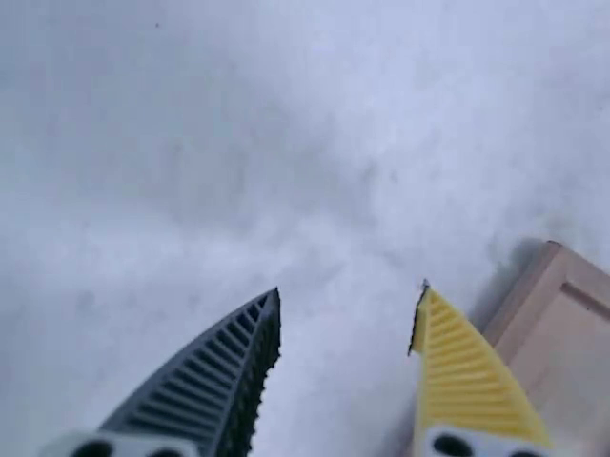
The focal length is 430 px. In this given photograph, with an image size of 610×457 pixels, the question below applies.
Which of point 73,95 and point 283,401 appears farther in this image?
point 283,401

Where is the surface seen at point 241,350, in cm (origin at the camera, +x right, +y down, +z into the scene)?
(-1.2, 3.0, 10.1)

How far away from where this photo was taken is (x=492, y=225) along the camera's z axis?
142mm

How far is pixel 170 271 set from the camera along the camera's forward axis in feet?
0.46

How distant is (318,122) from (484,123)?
0.167 ft

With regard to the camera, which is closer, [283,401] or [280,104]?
[280,104]

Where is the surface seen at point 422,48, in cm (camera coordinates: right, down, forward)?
(3.8, -5.2, 12.8)

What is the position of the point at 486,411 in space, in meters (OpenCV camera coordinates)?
(0.038, 0.037, 0.086)

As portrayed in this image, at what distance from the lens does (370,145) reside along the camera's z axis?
0.440 ft

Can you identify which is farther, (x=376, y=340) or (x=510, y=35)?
(x=376, y=340)

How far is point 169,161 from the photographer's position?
132 millimetres

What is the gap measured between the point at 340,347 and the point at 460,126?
0.08m

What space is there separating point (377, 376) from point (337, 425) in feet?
0.07

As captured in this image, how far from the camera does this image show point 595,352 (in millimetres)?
149

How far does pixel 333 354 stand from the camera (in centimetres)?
14.7

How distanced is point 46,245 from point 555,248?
0.529 ft

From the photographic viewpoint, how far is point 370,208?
0.14m

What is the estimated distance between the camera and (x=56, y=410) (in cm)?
15.1

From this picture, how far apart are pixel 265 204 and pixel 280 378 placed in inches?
2.35

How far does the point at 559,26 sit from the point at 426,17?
0.130 ft

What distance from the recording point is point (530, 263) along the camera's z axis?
14.3 cm
